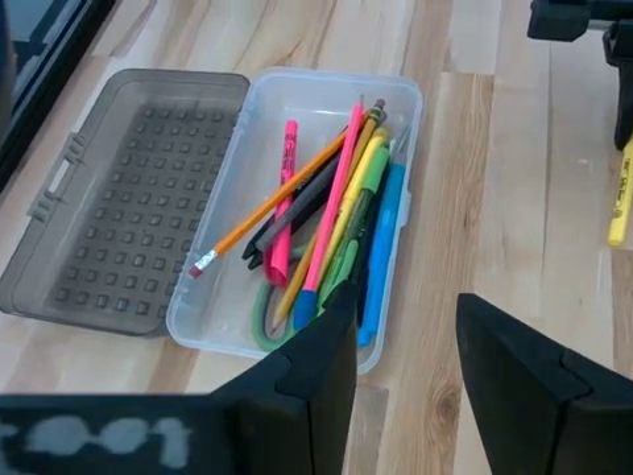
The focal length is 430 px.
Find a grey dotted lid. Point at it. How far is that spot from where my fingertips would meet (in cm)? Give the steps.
Where the fingertips would meet: pixel (411, 316), depth ≈ 11.0 cm
Grey dotted lid: pixel (98, 259), depth ≈ 32.2 cm
Forward = object depth − fingertip depth = 32.2 − 11.0 = 21.2 cm
Right of the fingertips ≈ -21.8 cm
Down from the fingertips ≈ -0.6 cm
Total distance = √(forward² + right² + down²) = √(21.2² + (-21.8)² + (-0.6)²) = 30.4 cm
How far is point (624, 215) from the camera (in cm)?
28.7
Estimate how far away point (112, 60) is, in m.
0.418
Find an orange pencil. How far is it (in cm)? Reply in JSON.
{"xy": [330, 151], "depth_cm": 31.4}
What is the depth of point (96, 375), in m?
0.290
